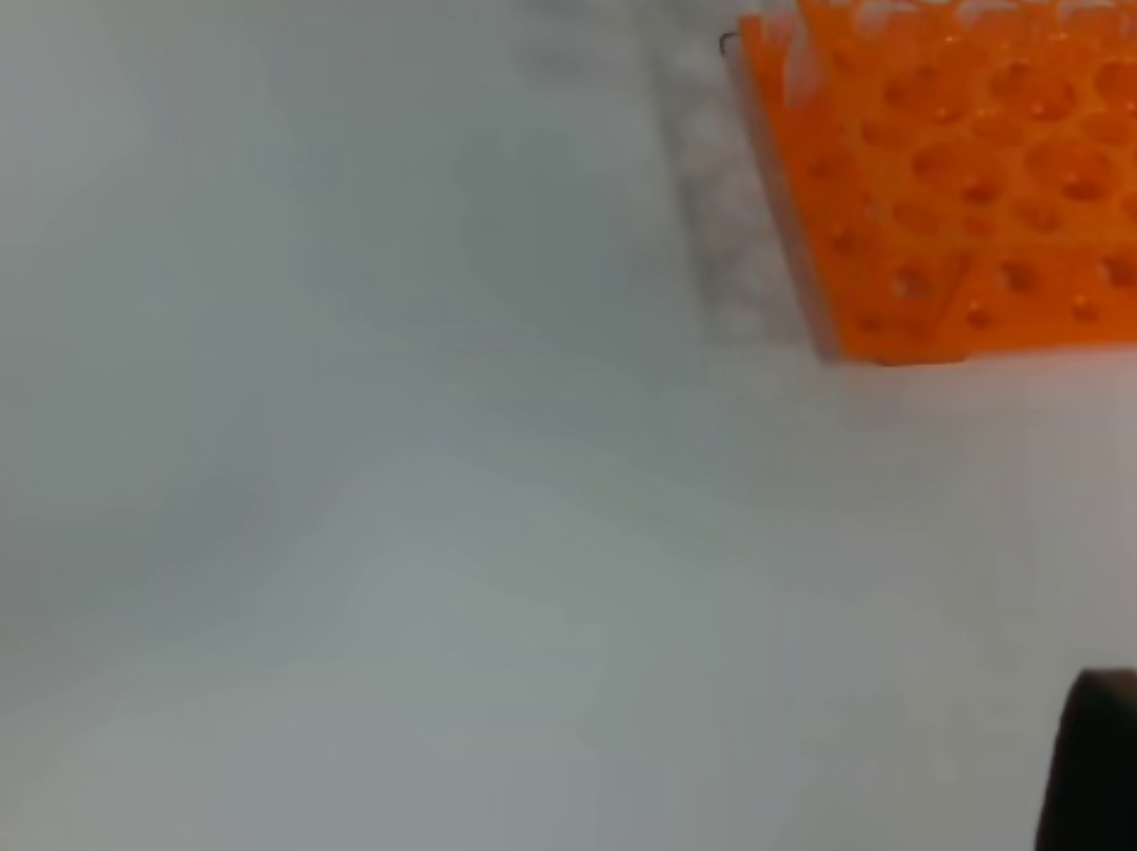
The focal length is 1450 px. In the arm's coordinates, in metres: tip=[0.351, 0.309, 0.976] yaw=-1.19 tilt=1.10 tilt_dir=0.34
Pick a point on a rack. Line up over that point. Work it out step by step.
Rack: at (1023, 154)
Going straight down, the gripper lands: below the picture
Gap right in the picture ~ 0.203 m
Gap up in the picture ~ 0.324 m
Picture right, in the arm's axes = (cos(yaw), sin(yaw)) = (cos(-1.19), sin(-1.19)) = (0.372, -0.928)
Picture up, in the arm's axes = (-sin(yaw), cos(yaw)) = (0.928, 0.372)
Move = gap right * picture right + gap up * picture up = 0.203 * (0.372, -0.928) + 0.324 * (0.928, 0.372) = (0.376, -0.068) m
Target = tip + move = (0.351, 0.309) + (0.376, -0.068) = (0.727, 0.241) m
Distance to move = sqrt(0.376**2 + (-0.068)**2) = 0.382 m
Lined up before the move (within 0.02 m)? 0.382 >= 0.02, so no
